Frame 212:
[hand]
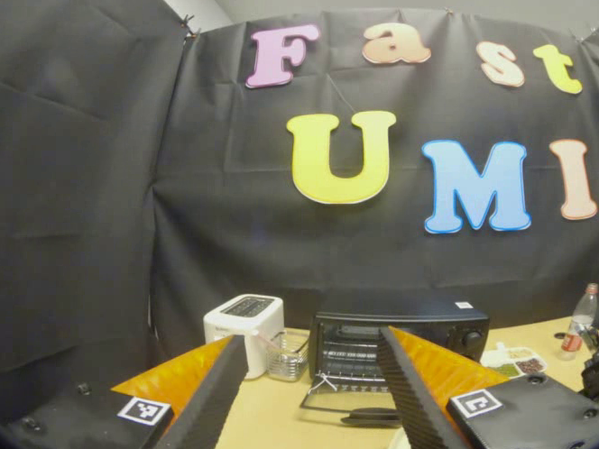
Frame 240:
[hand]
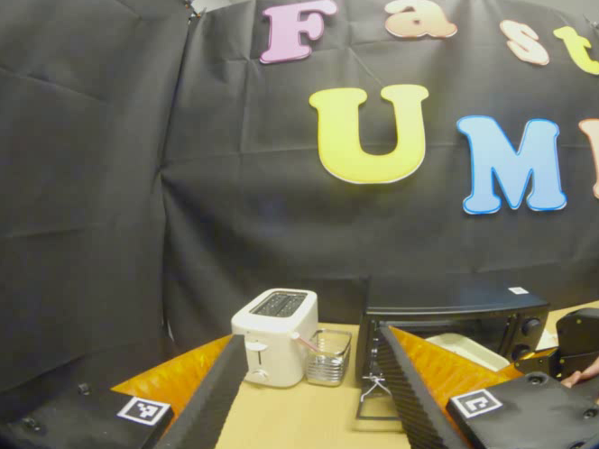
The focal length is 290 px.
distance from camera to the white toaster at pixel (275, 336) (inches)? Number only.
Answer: 19.2
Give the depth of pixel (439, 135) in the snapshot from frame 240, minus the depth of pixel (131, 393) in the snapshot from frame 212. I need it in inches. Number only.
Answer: 25.7
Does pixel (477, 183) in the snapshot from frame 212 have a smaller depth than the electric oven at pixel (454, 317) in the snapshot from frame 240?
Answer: no
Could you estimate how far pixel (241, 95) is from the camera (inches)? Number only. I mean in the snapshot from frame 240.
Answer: 35.0
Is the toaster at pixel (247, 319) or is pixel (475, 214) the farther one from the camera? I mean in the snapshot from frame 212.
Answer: pixel (475, 214)
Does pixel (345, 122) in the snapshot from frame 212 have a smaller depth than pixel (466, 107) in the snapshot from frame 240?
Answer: no
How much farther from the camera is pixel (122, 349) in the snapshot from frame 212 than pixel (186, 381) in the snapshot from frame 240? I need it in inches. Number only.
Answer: 26.3
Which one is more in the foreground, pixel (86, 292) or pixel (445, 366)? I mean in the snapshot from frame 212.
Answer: pixel (445, 366)
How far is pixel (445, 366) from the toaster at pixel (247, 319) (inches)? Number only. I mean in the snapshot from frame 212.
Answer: 21.6
